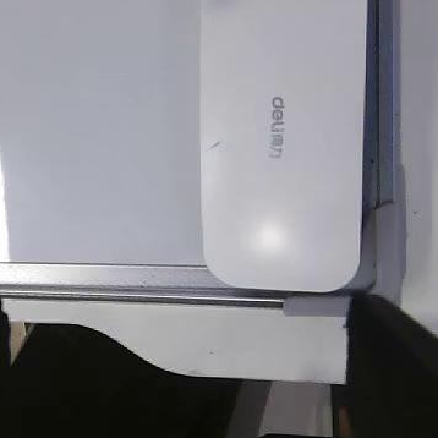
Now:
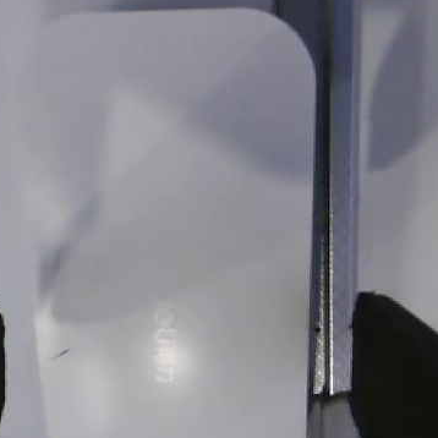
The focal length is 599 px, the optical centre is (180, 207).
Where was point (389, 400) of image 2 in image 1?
on the gripper
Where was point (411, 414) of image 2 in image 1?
on the gripper
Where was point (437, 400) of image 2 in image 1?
on the gripper
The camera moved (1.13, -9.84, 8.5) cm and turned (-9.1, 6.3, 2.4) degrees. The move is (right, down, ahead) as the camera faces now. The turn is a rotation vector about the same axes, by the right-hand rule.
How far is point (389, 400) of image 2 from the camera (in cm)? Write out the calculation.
In image 1: it moves with the camera, so can't triangulate
Estimated depth ≈ 10.1 cm
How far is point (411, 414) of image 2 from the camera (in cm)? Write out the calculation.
In image 1: it moves with the camera, so can't triangulate
Estimated depth ≈ 9.4 cm
